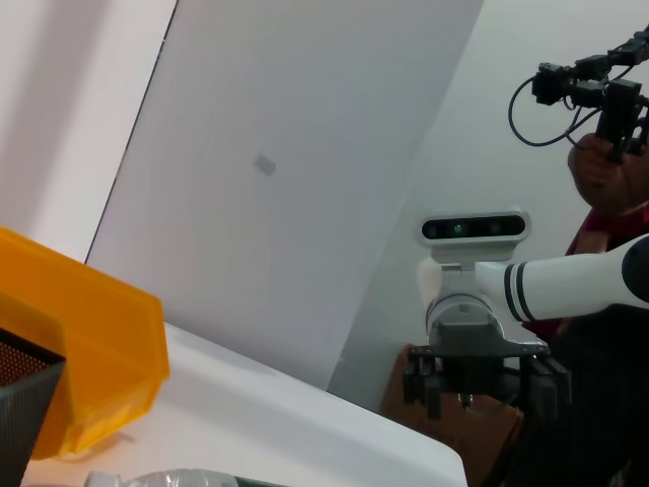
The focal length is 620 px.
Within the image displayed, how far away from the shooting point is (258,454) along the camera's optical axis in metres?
0.62

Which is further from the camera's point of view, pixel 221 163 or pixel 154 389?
pixel 221 163

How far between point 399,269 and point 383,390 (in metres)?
0.56

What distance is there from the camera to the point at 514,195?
2.73m

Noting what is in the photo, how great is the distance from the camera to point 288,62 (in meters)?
0.87

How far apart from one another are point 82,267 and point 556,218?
251.7 centimetres

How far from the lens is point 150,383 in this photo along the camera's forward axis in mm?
537

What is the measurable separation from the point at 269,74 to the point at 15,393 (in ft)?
2.04

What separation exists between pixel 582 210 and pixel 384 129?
7.013ft

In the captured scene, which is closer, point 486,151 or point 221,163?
point 221,163

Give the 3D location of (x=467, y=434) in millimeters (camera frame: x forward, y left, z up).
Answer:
(2591, -625, -784)

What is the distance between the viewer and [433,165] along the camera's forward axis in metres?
2.72

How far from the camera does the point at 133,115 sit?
2.911ft

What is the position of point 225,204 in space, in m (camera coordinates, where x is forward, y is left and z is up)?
(0.898, 0.134, 0.062)

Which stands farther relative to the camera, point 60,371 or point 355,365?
point 355,365

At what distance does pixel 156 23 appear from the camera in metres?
0.85

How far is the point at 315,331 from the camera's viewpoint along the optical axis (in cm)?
90.6

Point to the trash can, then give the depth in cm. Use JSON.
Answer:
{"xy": [92, 345], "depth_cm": 56.8}
